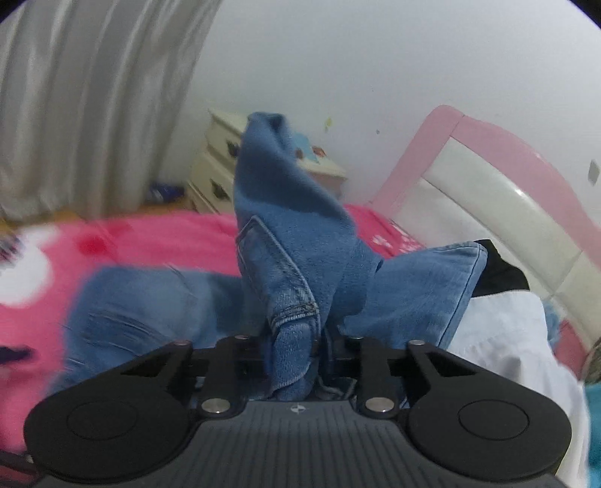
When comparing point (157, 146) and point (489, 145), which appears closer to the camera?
point (489, 145)

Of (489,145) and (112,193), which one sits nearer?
(489,145)

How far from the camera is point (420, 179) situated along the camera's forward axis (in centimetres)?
91.6

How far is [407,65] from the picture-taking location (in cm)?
88.4

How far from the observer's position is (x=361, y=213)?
84.2cm

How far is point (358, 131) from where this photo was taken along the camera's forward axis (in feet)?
3.637

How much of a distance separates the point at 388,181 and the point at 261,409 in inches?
41.89

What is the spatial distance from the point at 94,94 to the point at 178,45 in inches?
15.16

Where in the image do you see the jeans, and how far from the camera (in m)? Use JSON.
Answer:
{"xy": [289, 270], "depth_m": 0.113}

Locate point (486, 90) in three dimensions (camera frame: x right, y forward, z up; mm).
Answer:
(694, 722, 634)

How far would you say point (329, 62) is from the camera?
42.10 inches

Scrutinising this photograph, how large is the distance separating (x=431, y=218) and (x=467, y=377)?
3.090 feet

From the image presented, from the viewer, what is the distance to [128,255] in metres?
0.329

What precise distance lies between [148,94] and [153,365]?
1.173 m

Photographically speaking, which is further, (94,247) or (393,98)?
(393,98)

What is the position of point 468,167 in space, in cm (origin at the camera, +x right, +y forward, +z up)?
(58.5, 80.3, 32.0)

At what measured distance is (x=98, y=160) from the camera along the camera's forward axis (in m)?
0.848

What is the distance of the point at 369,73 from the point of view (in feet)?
3.267
